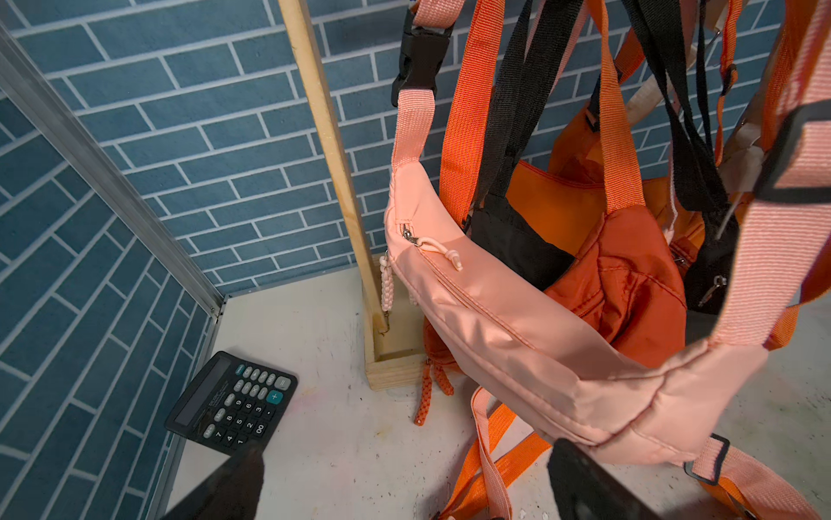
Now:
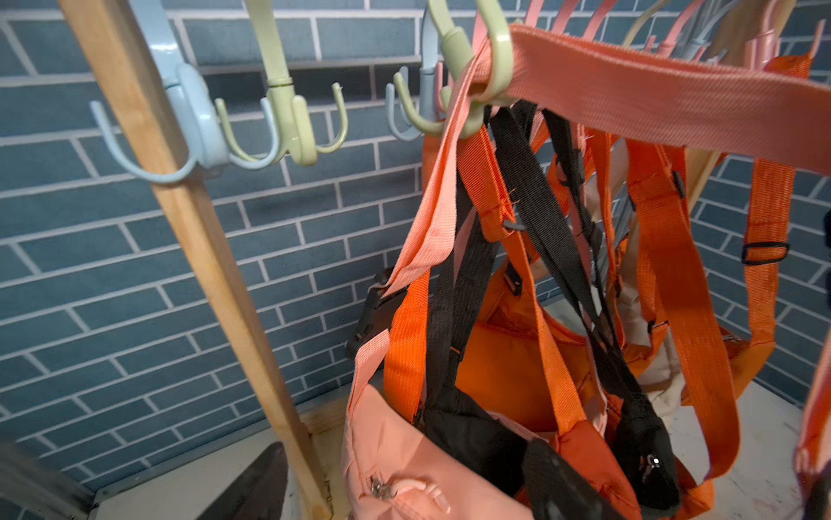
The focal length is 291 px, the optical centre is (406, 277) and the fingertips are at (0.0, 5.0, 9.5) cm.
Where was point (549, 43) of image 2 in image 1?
out of view
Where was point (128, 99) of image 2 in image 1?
out of view
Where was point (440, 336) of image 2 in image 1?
[497, 133]
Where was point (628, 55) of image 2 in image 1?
out of view
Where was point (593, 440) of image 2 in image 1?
[647, 224]
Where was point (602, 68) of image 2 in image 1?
out of view
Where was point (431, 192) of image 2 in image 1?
out of view
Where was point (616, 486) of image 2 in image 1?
[663, 274]
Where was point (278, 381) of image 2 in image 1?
[353, 193]
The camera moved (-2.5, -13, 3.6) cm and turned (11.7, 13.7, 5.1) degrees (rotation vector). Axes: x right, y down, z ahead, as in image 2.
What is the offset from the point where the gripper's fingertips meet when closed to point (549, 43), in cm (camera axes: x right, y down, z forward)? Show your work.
Same point in image 1: out of view, so can't triangulate
Estimated depth ~ 12.3 cm
Right of the camera ~ 6.1 cm
Down from the camera ~ -9.3 cm
From the fingertips = (right, down, depth) - fingertips = (6.1, -9.3, 12.3) - (0.0, 5.0, 9.5) = (6.1, -14.3, 2.8) cm
Between the fingers? no
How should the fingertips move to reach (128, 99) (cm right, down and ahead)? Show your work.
Same point in image 1: out of view, so can't triangulate
Estimated depth ~ 14.4 cm
Right of the camera ~ -13.7 cm
Down from the camera ~ -8.3 cm
From the fingertips = (right, down, depth) - fingertips = (-13.7, -8.3, 14.4) - (0.0, 5.0, 9.5) = (-13.7, -13.3, 4.9) cm
Between the fingers? no
